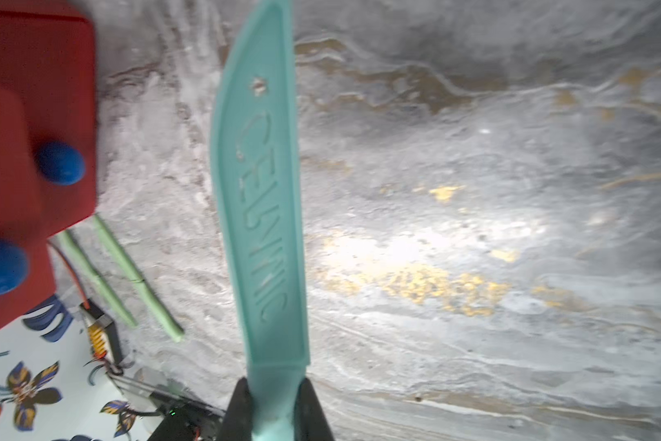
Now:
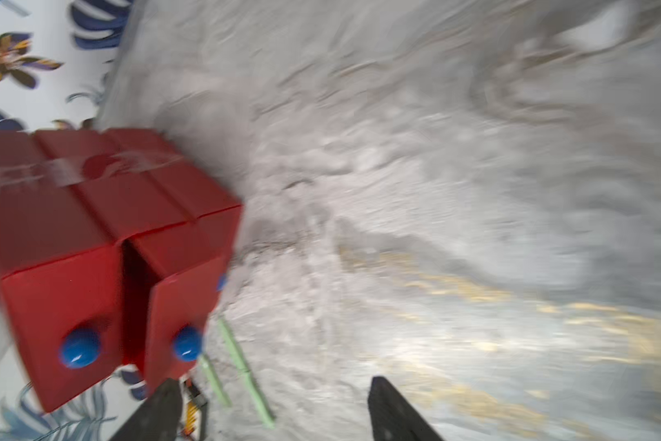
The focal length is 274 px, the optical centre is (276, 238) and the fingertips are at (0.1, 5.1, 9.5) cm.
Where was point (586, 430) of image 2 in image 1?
[557, 296]
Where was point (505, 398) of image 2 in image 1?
[454, 268]
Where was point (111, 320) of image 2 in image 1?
out of view
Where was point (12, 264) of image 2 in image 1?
out of view
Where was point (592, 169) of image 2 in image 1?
out of view
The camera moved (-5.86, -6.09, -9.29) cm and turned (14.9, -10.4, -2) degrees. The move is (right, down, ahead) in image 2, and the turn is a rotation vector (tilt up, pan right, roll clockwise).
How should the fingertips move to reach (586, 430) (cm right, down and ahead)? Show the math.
Match in image 1: (557, 296)
Lens distortion: small
Corrected for the turn = (557, 296) rotated by (-14.9, 10.4, 2) degrees = (728, 421)
Parallax in x = 728 - 586 = 142 px
Pixels from centre = 728 - 276 = 452 px
Depth = (focal length * move right - pixels from centre * move ahead) / parallax = (274 * (-5.86) - 452 * (-9.29)) / 142 = (-1605.64 - (-4199.08)) / 142 = 2593.44 / 142 = 18.3 cm
Right of the camera: about 20.7 cm
Down from the camera: about 12.0 cm
From the fingertips = (right, down, depth) - fingertips = (20.7, 12.0, 18.3) - (0.1, 5.1, 9.5) = (20.6, 6.9, 8.8) cm
If I closed now, would that point be between the fingertips? no
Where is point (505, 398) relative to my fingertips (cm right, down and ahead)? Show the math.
Match in image 1: (454, 268)
Lens distortion: small
Corrected for the turn = (454, 268) rotated by (-14.9, 10.4, 2) degrees = (551, 365)
Parallax in x = 551 - 505 = 46 px
Pixels from centre = 551 - 276 = 275 px
Depth = (focal length * move right - pixels from centre * move ahead) / parallax = (274 * (-5.86) - 275 * (-9.29)) / 46 = (-1605.64 - (-2554.75)) / 46 = 949.11 / 46 = 20.6 cm
Right of the camera: about 17.3 cm
Down from the camera: about 11.2 cm
From the fingertips = (right, down, depth) - fingertips = (17.3, 11.2, 20.6) - (0.1, 5.1, 9.5) = (17.2, 6.1, 11.1) cm
If I closed now, would that point be between the fingertips? no
